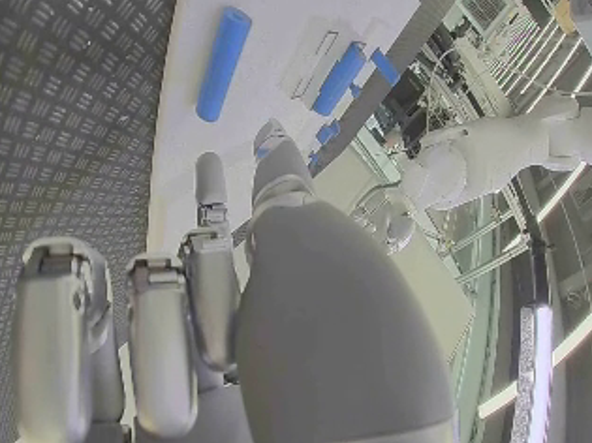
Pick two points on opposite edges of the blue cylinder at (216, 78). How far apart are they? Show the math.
Real size ≈ 5.0 cm
Endpoints: (203, 118), (240, 9)
Apparent size = √((240 − 203)² + (118 − 9)²) = 115 px
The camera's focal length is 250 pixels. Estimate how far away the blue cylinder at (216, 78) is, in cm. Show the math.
Distance from the camera = focal length × real size / apparent size = 250 × 5.0 / 115 = 10.9 cm
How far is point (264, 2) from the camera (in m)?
0.117
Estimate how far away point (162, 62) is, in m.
0.109
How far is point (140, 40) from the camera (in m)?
0.091
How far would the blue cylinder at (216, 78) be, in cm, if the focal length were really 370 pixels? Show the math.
Distance from the camera = focal length × real size / apparent size = 370 × 5.0 / 115 = 16.1 cm
